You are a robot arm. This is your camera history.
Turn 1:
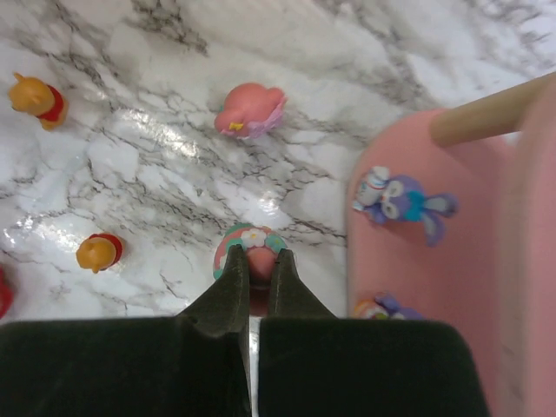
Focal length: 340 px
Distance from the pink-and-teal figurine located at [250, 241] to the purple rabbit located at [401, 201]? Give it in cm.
14.0
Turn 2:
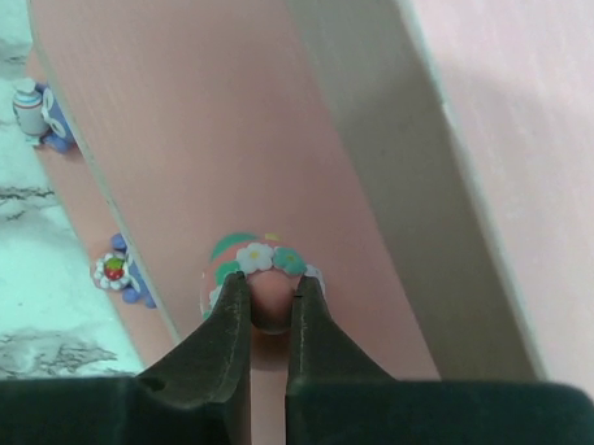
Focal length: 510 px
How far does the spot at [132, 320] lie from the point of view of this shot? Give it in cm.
35.1
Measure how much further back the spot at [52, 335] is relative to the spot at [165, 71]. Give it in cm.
15.3
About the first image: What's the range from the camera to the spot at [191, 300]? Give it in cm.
30.2
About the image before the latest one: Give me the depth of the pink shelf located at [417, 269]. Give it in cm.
30.8
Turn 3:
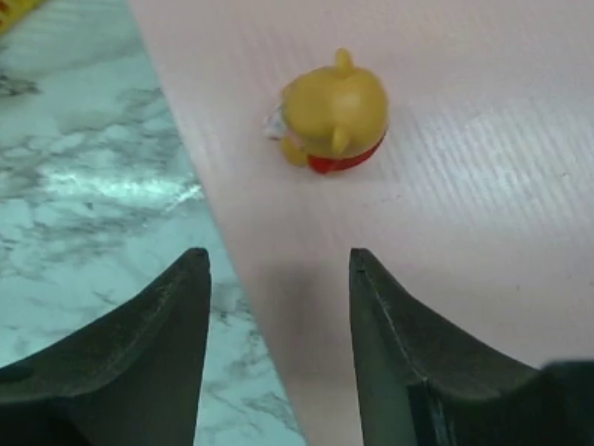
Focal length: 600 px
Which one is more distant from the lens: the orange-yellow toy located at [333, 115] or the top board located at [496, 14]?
top board
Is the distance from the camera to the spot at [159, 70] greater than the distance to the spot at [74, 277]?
no
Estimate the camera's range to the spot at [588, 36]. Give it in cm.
17.6
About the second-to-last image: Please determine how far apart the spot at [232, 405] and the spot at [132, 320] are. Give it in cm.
30.4
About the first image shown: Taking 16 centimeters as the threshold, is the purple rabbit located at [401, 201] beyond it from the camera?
yes
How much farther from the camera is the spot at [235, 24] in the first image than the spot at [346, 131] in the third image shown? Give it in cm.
15.7
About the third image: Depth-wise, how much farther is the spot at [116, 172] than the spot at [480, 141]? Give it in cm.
37.1
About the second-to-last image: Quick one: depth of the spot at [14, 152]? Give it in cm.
34.8
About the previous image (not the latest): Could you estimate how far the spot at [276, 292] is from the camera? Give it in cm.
14.1
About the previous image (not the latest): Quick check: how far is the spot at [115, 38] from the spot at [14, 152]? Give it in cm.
20.0
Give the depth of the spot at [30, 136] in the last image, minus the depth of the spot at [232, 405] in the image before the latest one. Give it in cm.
48.4
